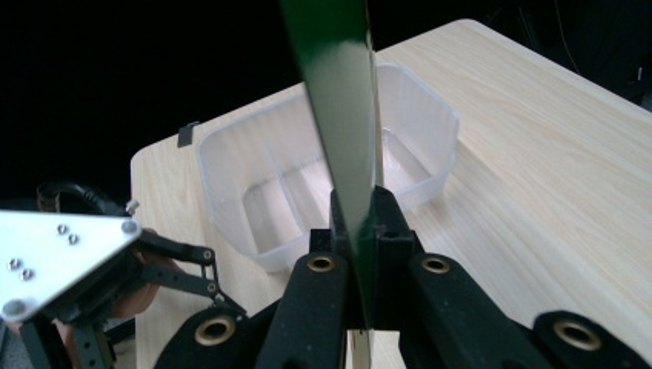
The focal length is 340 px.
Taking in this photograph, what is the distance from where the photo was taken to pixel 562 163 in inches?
14.01

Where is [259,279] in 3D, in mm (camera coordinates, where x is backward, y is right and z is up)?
(-336, -67, -95)

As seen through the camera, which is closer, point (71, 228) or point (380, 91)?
point (71, 228)

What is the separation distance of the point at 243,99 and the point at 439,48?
2.089 ft

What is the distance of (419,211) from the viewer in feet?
1.15

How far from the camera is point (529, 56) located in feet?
1.58

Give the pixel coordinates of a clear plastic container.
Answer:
[308,176]

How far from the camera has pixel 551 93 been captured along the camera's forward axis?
42.6 centimetres

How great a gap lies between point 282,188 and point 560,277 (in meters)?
0.29

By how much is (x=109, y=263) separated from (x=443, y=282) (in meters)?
0.21

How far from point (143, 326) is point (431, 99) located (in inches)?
14.19

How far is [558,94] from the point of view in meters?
0.42

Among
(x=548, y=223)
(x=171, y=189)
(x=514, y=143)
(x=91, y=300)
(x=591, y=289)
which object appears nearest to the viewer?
(x=91, y=300)

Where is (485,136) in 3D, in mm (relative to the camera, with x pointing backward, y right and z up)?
(-401, 192, 58)

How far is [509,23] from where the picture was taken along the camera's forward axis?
4.340 ft

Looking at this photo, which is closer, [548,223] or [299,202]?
[548,223]

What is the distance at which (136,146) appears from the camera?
99.6cm

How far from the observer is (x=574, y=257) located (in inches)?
11.50

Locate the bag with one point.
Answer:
(339, 108)
